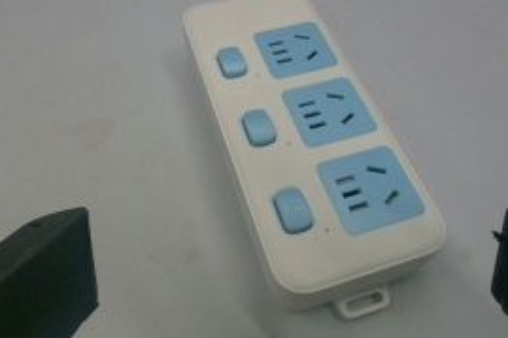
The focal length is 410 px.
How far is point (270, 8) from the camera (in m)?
0.215
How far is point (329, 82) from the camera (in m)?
0.190
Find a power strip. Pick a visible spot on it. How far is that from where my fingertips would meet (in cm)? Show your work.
Where the fingertips would meet: pixel (288, 219), depth ≈ 11.2 cm
Power strip: pixel (314, 140), depth ≈ 17.4 cm
Forward = object depth - fingertip depth = 17.4 - 11.2 = 6.2 cm
Right of the fingertips ≈ 1.6 cm
Down from the fingertips ≈ -3.0 cm
Straight-line distance = √(forward² + right² + down²) = √(6.2² + 1.6² + (-3.0)²) = 7.1 cm
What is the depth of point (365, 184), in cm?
16.4
